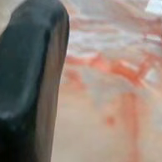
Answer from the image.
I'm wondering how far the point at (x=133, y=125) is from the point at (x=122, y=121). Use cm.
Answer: 1.1 cm
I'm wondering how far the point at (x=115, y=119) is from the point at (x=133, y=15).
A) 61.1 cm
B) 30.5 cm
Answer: B
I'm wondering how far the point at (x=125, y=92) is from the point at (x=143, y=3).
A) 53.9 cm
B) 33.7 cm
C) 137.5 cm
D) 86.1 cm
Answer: B
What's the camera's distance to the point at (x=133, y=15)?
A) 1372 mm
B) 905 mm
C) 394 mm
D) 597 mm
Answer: D
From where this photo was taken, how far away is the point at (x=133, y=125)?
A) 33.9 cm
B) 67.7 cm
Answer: A
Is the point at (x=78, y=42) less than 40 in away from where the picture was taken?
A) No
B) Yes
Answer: B
